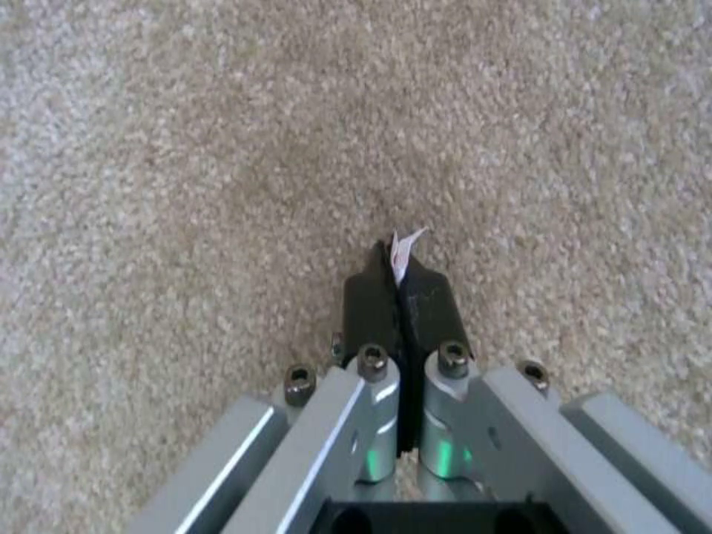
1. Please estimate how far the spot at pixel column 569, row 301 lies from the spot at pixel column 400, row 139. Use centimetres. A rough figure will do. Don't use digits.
Seven centimetres
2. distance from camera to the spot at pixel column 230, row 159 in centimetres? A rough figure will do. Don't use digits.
Thirteen centimetres
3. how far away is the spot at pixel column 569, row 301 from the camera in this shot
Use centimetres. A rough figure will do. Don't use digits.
Thirteen centimetres
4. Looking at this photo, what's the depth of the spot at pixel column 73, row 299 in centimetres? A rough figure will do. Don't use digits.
Thirteen centimetres
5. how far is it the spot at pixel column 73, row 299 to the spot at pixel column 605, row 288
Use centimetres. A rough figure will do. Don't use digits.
Nineteen centimetres
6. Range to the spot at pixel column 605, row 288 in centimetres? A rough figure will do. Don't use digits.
Thirteen centimetres
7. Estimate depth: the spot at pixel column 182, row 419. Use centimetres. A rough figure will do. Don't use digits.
Thirteen centimetres
